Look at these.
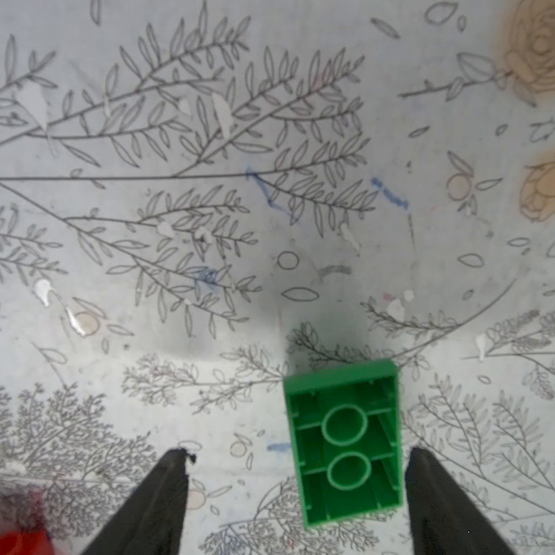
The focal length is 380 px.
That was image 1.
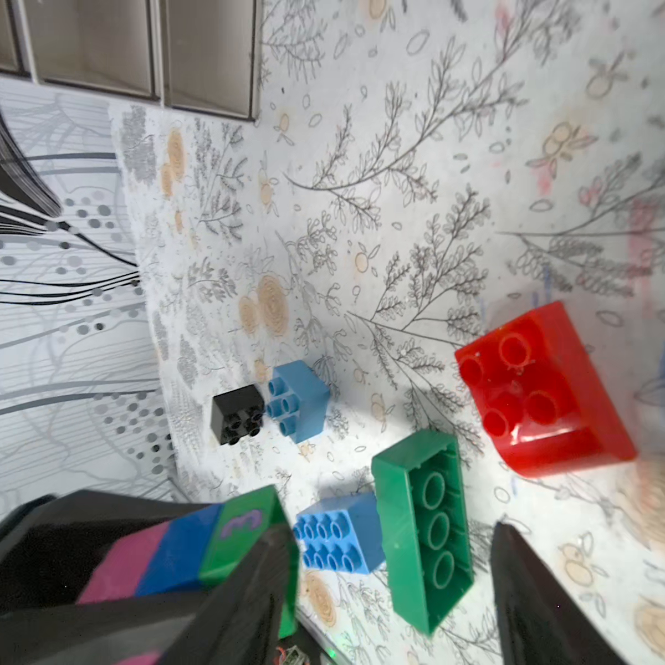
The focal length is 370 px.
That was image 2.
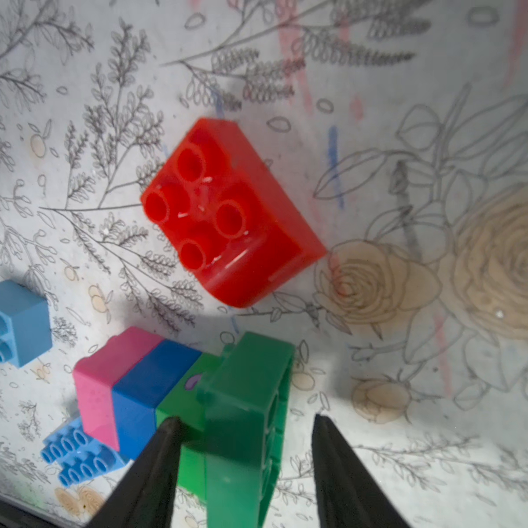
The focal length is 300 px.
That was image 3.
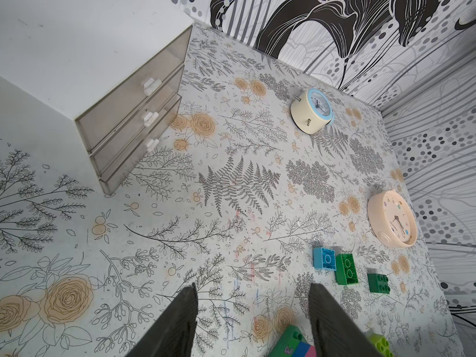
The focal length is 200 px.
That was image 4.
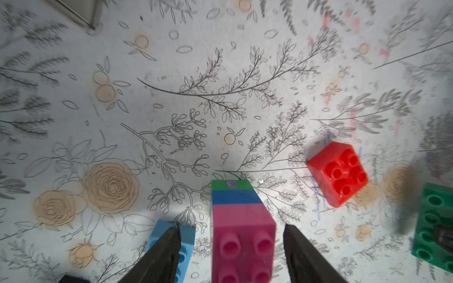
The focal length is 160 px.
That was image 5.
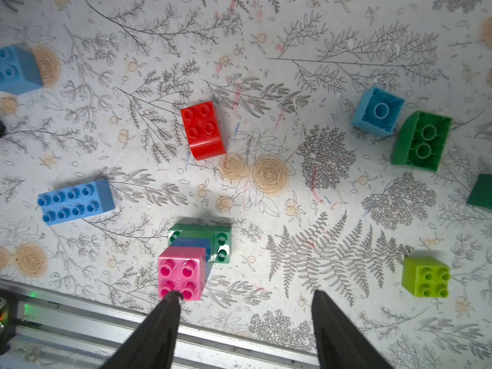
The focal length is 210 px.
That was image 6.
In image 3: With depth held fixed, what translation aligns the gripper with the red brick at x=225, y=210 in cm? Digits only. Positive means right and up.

[-1, 7]

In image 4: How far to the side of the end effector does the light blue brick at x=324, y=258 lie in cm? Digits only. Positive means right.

13

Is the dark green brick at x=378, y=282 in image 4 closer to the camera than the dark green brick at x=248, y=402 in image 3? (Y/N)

N

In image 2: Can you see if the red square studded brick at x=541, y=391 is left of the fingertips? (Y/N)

N

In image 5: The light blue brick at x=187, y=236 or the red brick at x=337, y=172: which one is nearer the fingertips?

light blue brick

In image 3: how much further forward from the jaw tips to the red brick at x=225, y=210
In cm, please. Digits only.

1

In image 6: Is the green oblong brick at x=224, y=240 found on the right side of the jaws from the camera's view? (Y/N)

N

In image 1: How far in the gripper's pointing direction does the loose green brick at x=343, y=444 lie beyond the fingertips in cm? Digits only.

1

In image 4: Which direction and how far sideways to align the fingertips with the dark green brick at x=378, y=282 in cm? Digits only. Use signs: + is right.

25

